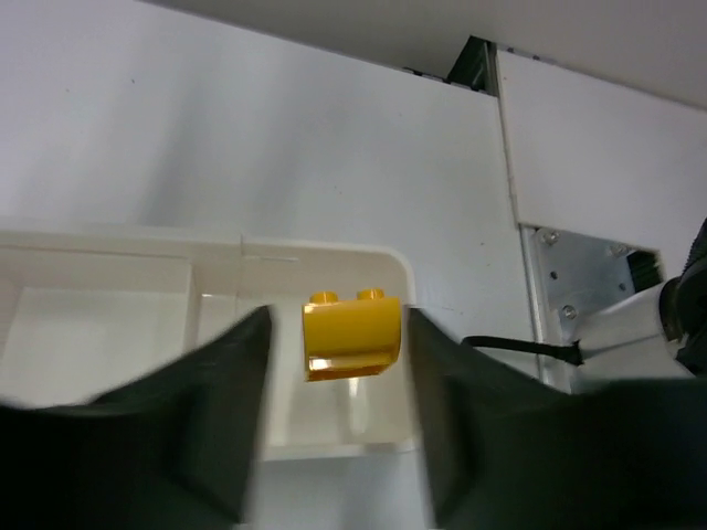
Input: Please work out how wide the yellow brick is. I need it in m. Use a full sentence.
Output: The yellow brick measures 0.029 m across.
Input: Could you check which is nearer to the camera, the yellow brick or the tray? Use a full sentence.
Output: Weighing the yellow brick against the tray for camera distance, the nearer is the yellow brick.
